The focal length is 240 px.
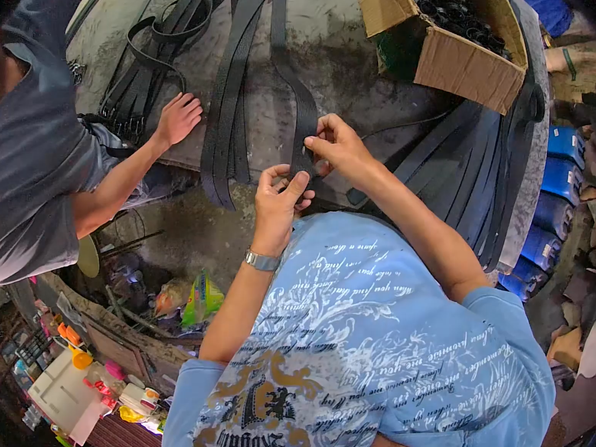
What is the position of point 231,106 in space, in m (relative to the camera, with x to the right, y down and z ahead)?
(-0.149, -0.267, 0.471)

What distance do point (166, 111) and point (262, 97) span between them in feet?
0.770

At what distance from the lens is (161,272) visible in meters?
1.476

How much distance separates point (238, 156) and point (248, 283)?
29.6cm

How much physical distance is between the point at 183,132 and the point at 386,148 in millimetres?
470

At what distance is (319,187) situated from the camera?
1.670ft

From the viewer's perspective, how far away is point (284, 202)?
356 millimetres

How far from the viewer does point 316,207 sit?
1.706ft

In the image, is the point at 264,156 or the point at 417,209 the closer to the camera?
the point at 417,209

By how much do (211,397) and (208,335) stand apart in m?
0.166

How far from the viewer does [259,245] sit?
1.135 feet

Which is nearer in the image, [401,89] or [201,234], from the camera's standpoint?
[401,89]

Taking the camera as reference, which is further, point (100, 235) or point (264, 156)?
point (100, 235)

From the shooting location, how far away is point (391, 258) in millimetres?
284

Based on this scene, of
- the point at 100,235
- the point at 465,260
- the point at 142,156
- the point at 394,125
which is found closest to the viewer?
the point at 465,260

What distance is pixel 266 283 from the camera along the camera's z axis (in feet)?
1.163

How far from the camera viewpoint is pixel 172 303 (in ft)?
3.569

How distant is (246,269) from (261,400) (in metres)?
0.210

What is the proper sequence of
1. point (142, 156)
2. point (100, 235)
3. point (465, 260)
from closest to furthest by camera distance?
point (465, 260)
point (142, 156)
point (100, 235)

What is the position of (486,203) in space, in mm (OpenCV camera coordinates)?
(476, -57, 450)

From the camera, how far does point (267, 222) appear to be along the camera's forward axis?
34.9 centimetres

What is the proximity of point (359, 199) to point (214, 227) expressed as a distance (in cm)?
110.1

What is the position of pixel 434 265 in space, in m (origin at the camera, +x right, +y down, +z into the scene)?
(0.212, 0.063, 0.315)
